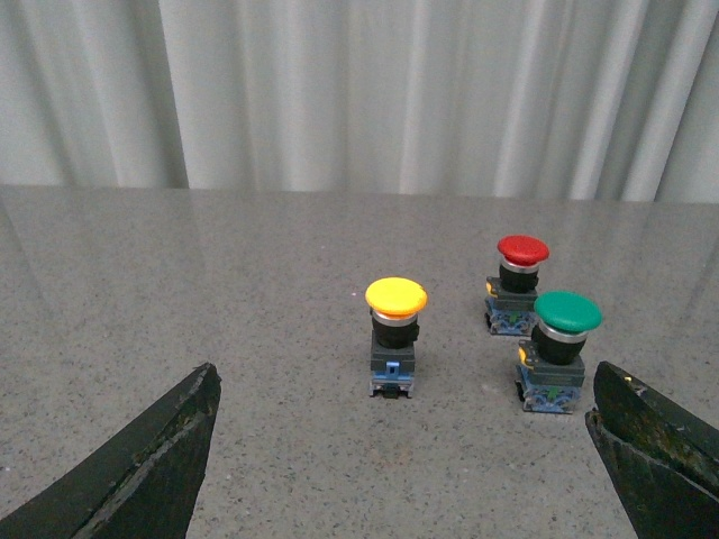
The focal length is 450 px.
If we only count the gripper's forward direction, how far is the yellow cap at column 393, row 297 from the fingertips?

15.9 cm

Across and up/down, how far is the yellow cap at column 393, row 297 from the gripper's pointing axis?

1.3 cm to the right, then 8.2 cm down

